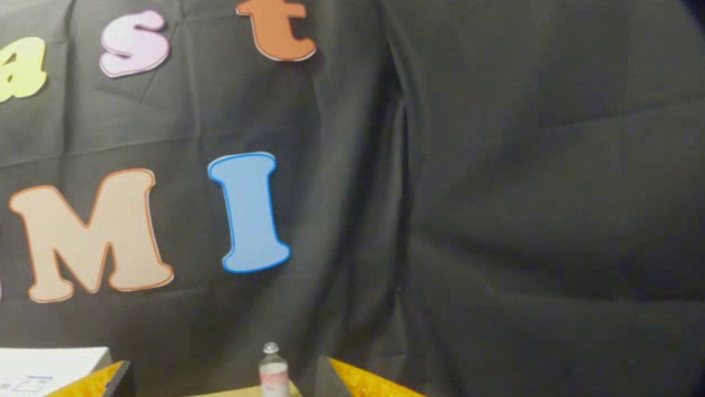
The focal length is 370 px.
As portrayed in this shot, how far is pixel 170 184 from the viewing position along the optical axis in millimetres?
736

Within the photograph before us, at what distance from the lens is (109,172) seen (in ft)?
2.23

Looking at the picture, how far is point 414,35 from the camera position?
36.03 inches

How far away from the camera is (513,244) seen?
692 millimetres

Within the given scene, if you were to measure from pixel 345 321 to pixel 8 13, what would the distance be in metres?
1.51

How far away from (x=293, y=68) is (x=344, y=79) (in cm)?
13.8

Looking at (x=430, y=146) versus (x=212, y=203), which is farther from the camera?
(x=430, y=146)

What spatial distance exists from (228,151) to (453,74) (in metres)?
0.60

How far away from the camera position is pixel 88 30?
0.70m

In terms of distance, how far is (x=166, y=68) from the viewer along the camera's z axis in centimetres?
77.2

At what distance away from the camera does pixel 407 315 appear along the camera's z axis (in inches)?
36.50

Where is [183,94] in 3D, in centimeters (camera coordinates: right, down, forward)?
(-39.9, -30.4, 77.8)

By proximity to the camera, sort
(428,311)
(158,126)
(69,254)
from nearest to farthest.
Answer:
1. (69,254)
2. (158,126)
3. (428,311)

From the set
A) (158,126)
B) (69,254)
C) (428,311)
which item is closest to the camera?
(69,254)

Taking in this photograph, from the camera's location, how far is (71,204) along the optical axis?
627 mm

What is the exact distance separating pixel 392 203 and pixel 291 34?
1.930ft

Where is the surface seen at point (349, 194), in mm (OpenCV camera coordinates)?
(-6, -11, 883)

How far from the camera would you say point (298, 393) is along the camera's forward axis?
2.432 ft

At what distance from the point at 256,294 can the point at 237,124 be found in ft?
1.55

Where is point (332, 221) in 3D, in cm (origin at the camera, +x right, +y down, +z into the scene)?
(-4.7, 6.2, 86.7)

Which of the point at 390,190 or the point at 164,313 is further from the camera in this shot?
the point at 390,190

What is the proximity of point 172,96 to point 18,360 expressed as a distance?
0.77 metres

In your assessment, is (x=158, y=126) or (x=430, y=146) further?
(x=430, y=146)
